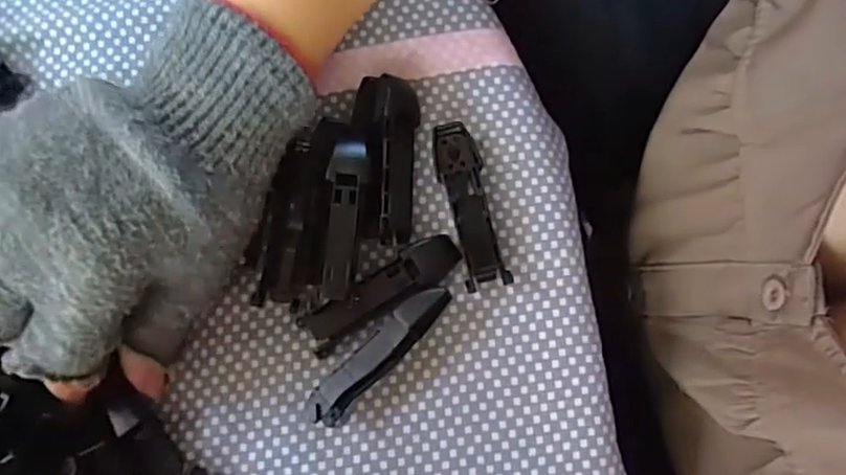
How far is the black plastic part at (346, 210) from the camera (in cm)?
24.9
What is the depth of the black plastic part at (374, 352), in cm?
25.2
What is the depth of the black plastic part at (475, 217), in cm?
26.6
